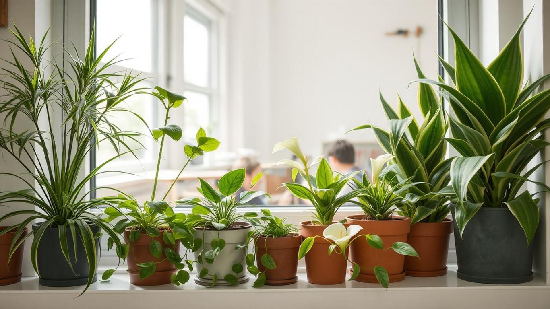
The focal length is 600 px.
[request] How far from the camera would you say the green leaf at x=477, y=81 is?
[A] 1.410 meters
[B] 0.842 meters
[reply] A
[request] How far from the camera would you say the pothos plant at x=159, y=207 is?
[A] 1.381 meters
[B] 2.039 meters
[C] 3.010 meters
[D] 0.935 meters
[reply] A
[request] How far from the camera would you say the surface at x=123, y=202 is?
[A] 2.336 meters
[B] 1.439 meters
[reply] B
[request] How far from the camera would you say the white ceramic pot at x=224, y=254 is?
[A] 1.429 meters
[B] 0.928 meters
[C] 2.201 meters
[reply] A
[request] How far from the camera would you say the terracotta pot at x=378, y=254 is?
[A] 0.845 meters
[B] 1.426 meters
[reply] B
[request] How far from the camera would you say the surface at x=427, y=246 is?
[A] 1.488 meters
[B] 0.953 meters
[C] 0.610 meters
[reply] A
